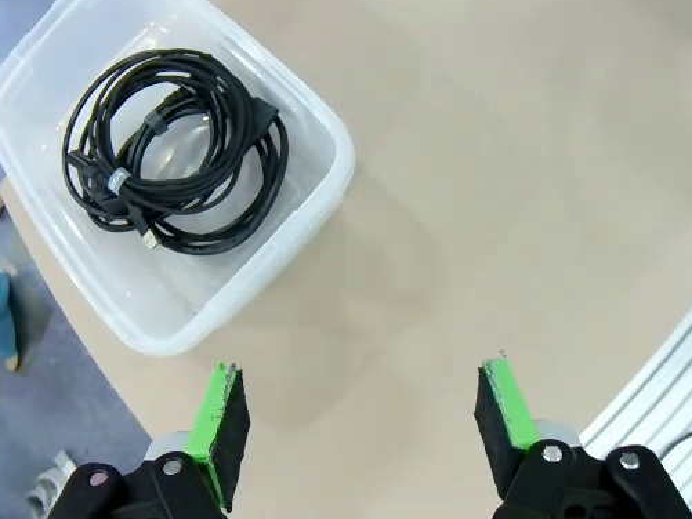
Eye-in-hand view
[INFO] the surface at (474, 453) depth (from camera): 38.5 centimetres
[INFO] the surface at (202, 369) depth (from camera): 42.6 centimetres
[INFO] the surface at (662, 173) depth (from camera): 38.8 centimetres
